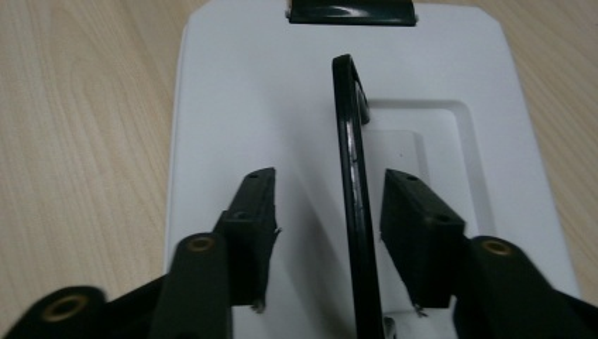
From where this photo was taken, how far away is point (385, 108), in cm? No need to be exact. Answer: 15 centimetres
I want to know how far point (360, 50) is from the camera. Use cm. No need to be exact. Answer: 16 centimetres
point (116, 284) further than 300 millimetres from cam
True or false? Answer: false
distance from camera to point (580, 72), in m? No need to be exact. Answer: 0.20 metres
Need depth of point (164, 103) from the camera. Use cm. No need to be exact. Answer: 17 centimetres
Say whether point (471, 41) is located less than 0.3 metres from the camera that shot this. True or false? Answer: true
